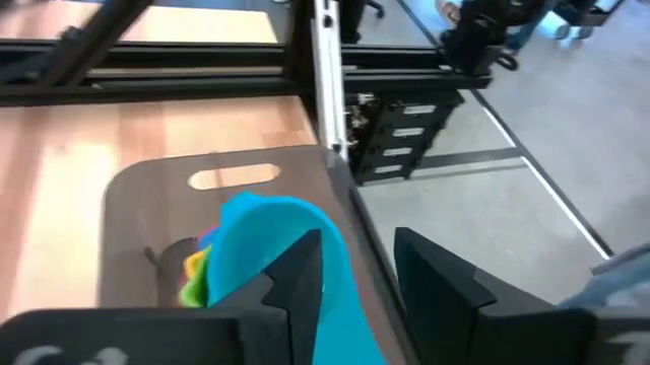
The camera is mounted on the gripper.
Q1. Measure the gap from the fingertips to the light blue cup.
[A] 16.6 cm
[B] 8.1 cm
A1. [B]

